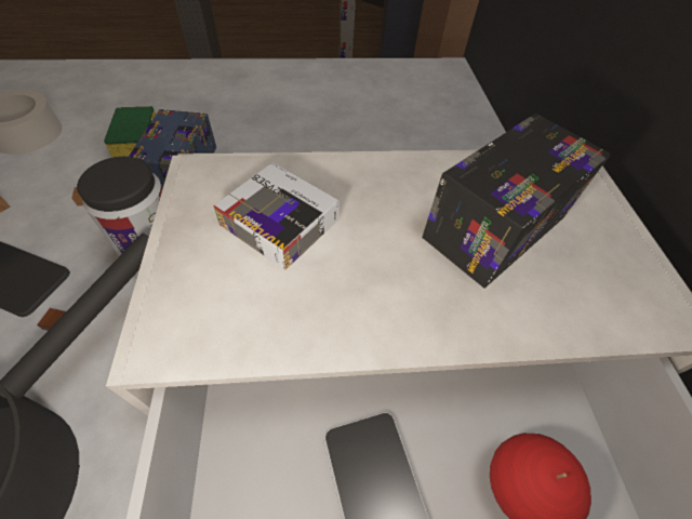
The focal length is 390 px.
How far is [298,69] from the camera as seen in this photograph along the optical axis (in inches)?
31.99

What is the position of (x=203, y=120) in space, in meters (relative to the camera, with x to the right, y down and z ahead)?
(-0.217, -0.212, 0.589)

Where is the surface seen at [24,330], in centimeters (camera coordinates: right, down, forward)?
(-37.2, 8.2, 44.5)

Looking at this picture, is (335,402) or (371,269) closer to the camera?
(371,269)

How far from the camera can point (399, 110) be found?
73.9cm

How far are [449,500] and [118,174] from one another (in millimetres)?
451

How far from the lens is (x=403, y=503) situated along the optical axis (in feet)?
1.126

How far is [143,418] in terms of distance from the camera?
0.394m

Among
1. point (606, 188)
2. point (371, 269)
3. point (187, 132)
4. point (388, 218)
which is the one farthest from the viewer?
point (187, 132)

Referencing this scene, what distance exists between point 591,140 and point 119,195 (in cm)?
56.2

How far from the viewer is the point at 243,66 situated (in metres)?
0.811

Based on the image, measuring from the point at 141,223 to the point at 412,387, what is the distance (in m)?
0.335

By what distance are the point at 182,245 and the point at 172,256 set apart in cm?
1.3

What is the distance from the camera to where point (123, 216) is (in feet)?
1.268

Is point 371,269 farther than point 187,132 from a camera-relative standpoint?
No

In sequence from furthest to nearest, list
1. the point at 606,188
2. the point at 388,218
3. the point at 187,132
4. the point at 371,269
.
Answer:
the point at 187,132 → the point at 606,188 → the point at 388,218 → the point at 371,269

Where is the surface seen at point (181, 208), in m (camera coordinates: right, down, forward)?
(-0.150, -0.047, 0.351)

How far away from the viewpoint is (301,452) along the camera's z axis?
37.1cm

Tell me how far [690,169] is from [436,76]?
558mm

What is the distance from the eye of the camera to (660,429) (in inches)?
12.83

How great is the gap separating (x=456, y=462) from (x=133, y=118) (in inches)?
26.45

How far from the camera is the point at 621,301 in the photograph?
312 mm

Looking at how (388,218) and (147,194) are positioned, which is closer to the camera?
(388,218)
